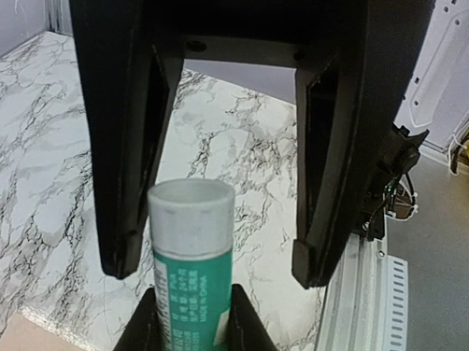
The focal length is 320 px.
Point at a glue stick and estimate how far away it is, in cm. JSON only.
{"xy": [191, 279], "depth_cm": 6.2}
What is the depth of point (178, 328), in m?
0.065
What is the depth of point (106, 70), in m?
0.062
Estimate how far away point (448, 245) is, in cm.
37.5
